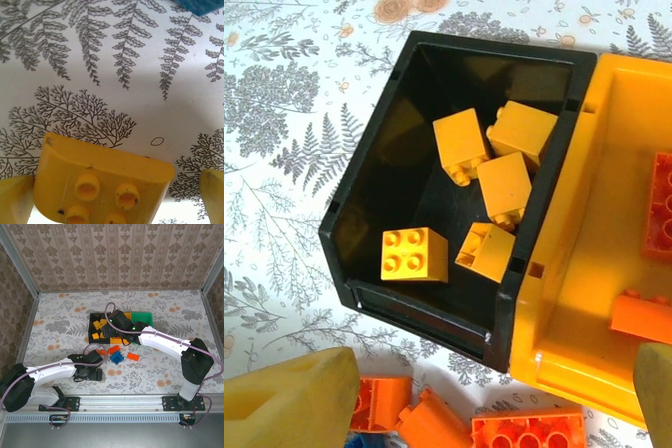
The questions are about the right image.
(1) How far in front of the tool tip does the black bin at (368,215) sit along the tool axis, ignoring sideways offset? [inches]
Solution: 5.6 in
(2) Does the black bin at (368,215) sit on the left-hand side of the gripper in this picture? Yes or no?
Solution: yes
